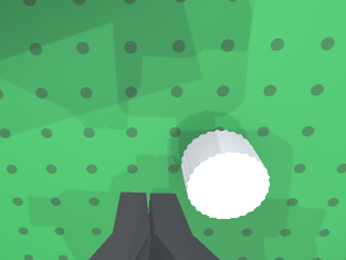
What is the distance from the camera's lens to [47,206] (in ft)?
0.508

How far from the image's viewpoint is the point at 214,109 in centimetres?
14.1

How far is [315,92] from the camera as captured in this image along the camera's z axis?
14.2 cm

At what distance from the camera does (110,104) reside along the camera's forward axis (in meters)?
0.135

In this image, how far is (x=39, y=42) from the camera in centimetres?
12.0

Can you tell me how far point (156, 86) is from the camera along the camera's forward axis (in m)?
0.134

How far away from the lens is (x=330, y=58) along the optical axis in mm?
136

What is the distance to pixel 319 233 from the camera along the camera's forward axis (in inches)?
6.95

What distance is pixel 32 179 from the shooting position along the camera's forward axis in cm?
14.7
